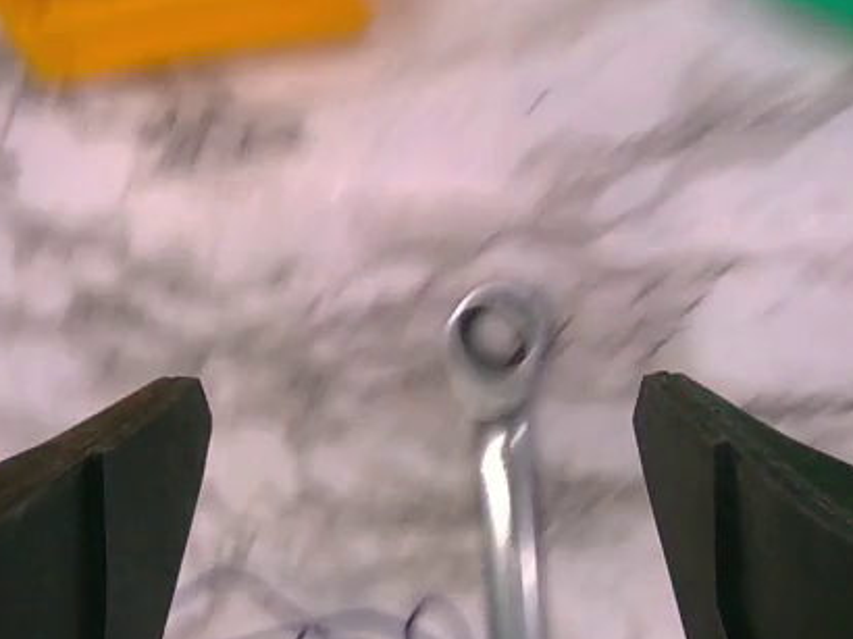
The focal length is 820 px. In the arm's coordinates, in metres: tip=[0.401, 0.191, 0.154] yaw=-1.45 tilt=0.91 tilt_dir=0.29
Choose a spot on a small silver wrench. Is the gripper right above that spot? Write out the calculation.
Small silver wrench: at (500, 331)
Going straight down, the gripper lands at: (514, 352)
Error right in the picture ≈ -0.005 m
Error up in the picture ≈ 0.007 m
Picture right, in the arm's axes = (cos(yaw), sin(yaw)) = (cos(-1.45), sin(-1.45)) = (0.121, -0.993)
Picture up, in the arm's axes = (-sin(yaw), cos(yaw)) = (0.993, 0.121)
Move = error right · picture right + error up · picture up = -0.005 · (0.121, -0.993) + 0.007 · (0.993, 0.121) = (0.006, 0.006) m
Goal = tip + move = (0.401, 0.191) + (0.006, 0.006) = (0.407, 0.197) m
Length of the move = √(0.006² + 0.006²) = 0.008 m
Lined up (within 0.02 m)? 0.008 < 0.02, so yes
